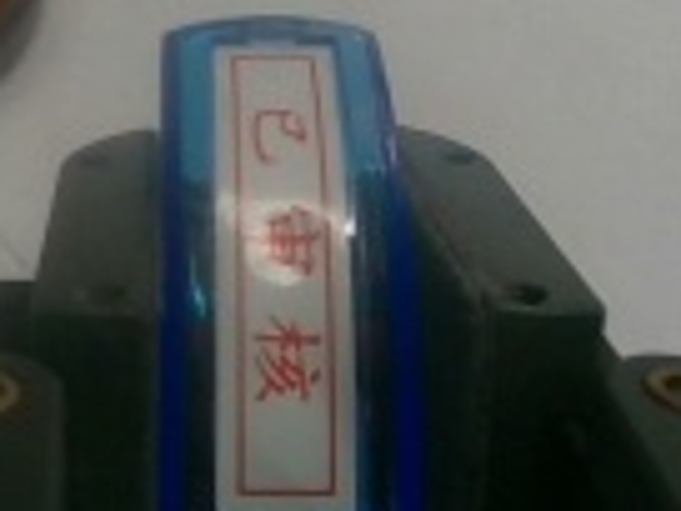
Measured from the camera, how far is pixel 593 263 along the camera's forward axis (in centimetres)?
21.2

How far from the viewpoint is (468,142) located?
0.218 metres

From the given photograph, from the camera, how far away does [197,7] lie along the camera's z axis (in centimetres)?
21.8

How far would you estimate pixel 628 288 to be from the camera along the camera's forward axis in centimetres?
21.1
